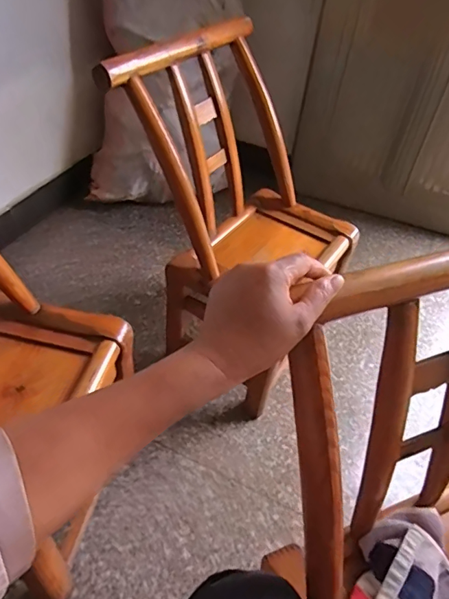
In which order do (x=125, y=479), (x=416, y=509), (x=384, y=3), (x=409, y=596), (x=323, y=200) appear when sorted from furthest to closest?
(x=323, y=200), (x=384, y=3), (x=125, y=479), (x=416, y=509), (x=409, y=596)

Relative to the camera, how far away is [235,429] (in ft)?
3.442

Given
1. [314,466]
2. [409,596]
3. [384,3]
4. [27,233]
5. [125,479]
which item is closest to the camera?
[314,466]

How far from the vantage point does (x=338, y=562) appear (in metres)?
0.440

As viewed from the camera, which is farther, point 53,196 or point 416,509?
point 53,196

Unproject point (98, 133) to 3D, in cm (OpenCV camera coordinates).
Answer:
(-44.1, -58.1, 162.3)

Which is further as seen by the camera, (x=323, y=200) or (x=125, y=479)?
(x=323, y=200)

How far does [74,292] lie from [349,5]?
3.726ft

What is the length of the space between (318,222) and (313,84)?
0.695 metres

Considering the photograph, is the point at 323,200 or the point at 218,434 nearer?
the point at 218,434

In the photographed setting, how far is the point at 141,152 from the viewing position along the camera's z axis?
147.3 cm

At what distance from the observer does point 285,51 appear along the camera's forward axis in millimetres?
1627

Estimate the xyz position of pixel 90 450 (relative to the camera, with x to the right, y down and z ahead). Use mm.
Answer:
(-86, 97, 298)

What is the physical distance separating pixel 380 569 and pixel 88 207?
137.0 centimetres

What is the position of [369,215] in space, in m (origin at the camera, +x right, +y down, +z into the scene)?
(0.540, -0.313, 1.724)

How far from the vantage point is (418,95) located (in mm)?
1427

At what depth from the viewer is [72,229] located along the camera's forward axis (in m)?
1.503

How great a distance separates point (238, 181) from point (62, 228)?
0.722 m

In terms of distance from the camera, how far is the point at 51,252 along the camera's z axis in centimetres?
144.6

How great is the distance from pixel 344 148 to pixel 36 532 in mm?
1543

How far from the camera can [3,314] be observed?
31.76 inches

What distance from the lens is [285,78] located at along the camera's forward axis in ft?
5.493

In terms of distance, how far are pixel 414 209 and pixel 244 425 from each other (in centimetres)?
105.7
